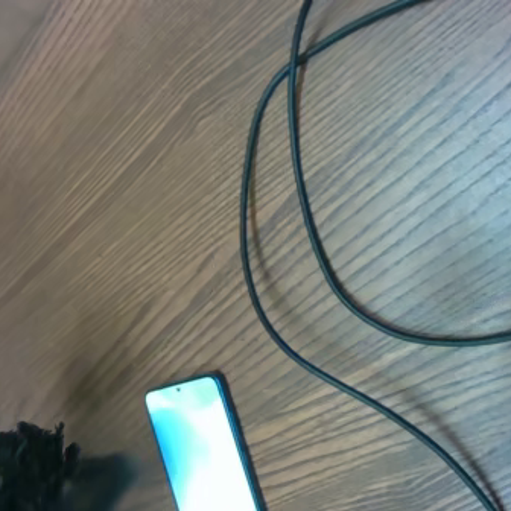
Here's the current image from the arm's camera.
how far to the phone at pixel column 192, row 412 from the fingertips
28.6 cm.
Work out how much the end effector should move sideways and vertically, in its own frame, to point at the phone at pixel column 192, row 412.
Left: 8.3 cm; down: 17.2 cm.
